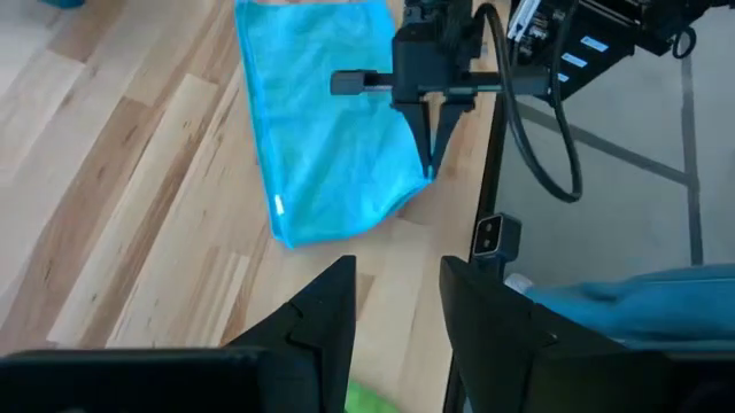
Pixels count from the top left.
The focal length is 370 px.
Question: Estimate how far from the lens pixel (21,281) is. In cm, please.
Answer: 31.0 cm

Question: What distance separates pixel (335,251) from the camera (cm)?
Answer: 38.7 cm

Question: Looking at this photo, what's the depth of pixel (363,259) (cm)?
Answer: 39.2 cm

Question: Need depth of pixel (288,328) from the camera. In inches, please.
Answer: 2.5 in

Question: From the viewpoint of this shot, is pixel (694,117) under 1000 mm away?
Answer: No

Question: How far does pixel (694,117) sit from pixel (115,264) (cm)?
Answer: 252.7 cm

